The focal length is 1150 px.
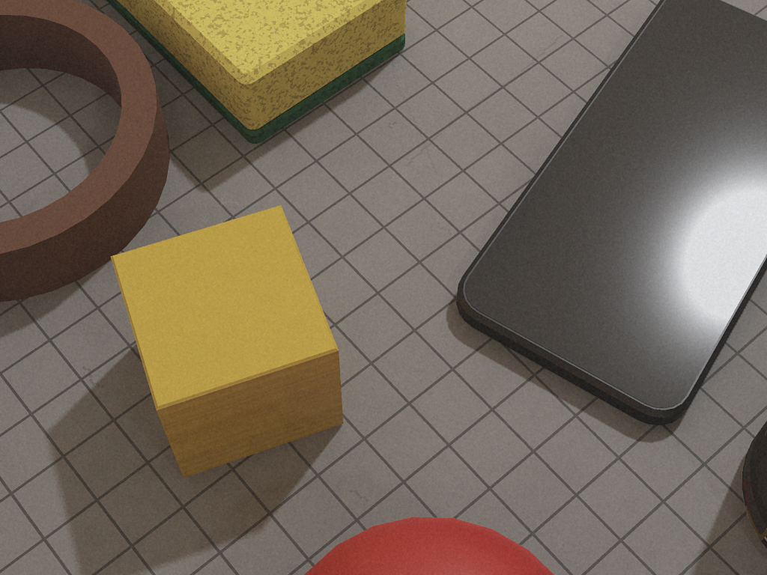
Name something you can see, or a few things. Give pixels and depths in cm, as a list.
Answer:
- cube [231, 339]: 26.9 cm

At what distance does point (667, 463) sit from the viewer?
0.987 feet

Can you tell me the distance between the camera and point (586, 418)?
30.7cm

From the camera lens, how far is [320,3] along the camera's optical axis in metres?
0.340

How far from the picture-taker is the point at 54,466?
299 mm

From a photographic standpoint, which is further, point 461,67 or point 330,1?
point 461,67

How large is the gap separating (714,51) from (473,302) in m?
0.120

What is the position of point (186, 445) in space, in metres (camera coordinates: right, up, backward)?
(-0.048, -0.039, -0.282)

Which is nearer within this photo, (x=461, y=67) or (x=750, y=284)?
(x=750, y=284)

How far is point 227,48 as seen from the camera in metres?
0.331

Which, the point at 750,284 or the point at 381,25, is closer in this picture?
the point at 750,284

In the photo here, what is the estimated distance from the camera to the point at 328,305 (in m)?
0.324

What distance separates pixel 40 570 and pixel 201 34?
0.508ft

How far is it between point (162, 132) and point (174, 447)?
0.103 meters

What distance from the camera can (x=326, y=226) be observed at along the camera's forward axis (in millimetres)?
337

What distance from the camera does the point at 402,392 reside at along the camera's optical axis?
311 millimetres

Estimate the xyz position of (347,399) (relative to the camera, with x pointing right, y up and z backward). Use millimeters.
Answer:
(-10, -30, -310)

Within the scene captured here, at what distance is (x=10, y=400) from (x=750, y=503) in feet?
0.636
